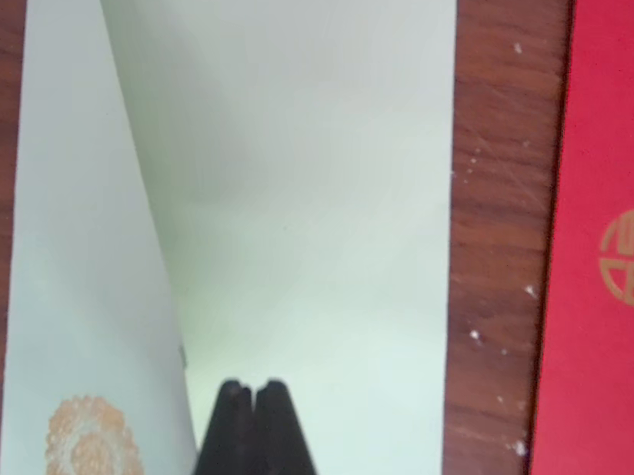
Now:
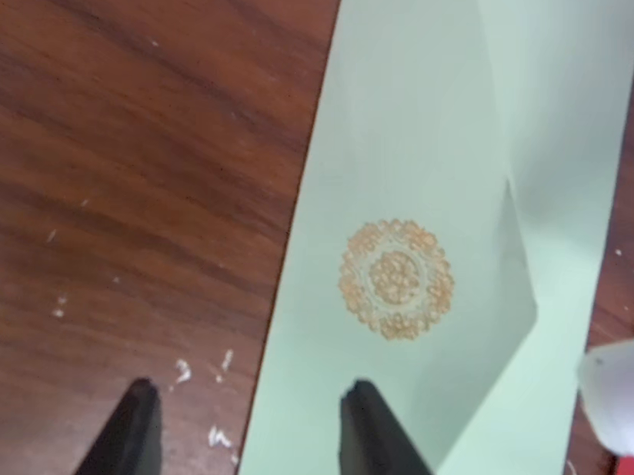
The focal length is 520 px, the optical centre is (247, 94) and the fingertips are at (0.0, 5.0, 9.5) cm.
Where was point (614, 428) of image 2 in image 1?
out of view
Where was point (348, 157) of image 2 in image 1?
[42, 325]
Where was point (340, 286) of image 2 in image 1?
[48, 474]
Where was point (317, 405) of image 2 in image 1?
out of view
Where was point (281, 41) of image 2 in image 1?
out of view
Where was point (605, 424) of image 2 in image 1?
out of view
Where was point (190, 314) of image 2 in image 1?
out of view
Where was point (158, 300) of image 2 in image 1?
out of view
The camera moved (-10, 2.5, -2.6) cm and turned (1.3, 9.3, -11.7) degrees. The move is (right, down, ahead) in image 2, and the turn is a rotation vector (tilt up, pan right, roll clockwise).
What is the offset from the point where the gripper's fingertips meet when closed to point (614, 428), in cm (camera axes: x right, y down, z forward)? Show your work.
Same point in image 1: out of view, so can't triangulate
Depth by eye: about 11.8 cm
Right of the camera: about 8.4 cm
Down from the camera: about 7.1 cm
From the fingertips = (right, down, depth) - fingertips = (8.4, 7.1, 11.8) - (0.0, 5.0, 9.5) = (8.4, 2.1, 2.3) cm
If I closed now, would that point be between the fingertips? no
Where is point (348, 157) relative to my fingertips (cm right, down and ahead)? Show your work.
Same point in image 1: (42, 325)
Lens distortion: small
Without the rotation = (42, 325) rotated by (-1.3, -9.3, 11.7) degrees = (-116, 301)
Shift in x = -116 - 348 = -464 px
Pixels from centre = -116 - 247 = -363 px
Depth = (focal length * move right - pixels from centre * move ahead) / shift = (520 * (-10) - (-363) * (-2.6)) / (-464) = (-5200 - 943.8) / (-464) = -6143.8 / (-464) = 13.2 cm
Right of the camera = (x - centre x) * depth / focal length = (348 - 247) * 13.2 / 520 = 2.6 cm
Down from the camera = (y - centre y) * depth / focal length = (157 - 94) * 13.2 / 520 = 1.6 cm
From the fingertips = (right, down, depth) - fingertips = (2.6, 1.6, 13.2) - (0.0, 5.0, 9.5) = (2.6, -3.4, 3.7) cm
If I closed now, would that point be between the fingertips? no
